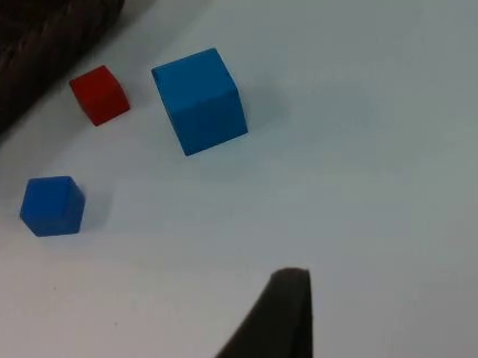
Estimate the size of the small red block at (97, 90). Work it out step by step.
Physical span: about 3.9 cm
Endpoints: (88, 71), (111, 118)
Span in the image = sqrt((111 - 88)^2 + (118 - 71)^2) = 52 px
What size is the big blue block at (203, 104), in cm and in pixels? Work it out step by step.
Physical span: about 6.6 cm
Endpoints: (185, 57), (218, 143)
Span in the image = sqrt((218 - 185)^2 + (143 - 57)^2) = 92 px
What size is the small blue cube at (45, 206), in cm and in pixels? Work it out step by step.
Physical span: about 4.0 cm
Endpoints: (22, 208), (84, 203)
Span in the image = sqrt((84 - 22)^2 + (208 - 203)^2) = 62 px
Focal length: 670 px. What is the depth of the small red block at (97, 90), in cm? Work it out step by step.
Depth = focal length * physical span / span in the image = 670 * 3.9 / 52 = 50.2 cm
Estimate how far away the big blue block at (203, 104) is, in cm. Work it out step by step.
Depth = focal length * physical span / span in the image = 670 * 6.6 / 92 = 48.1 cm
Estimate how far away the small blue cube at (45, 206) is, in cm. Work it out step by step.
Depth = focal length * physical span / span in the image = 670 * 4.0 / 62 = 43.2 cm
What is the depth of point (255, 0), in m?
0.607
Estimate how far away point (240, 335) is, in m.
0.090
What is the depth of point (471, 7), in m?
0.591
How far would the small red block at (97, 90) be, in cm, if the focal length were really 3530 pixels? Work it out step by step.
Depth = focal length * physical span / span in the image = 3530 * 3.9 / 52 = 264.8 cm
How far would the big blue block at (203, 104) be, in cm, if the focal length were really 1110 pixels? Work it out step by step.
Depth = focal length * physical span / span in the image = 1110 * 6.6 / 92 = 79.6 cm
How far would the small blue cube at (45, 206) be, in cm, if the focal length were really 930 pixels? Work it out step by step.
Depth = focal length * physical span / span in the image = 930 * 4.0 / 62 = 60.0 cm
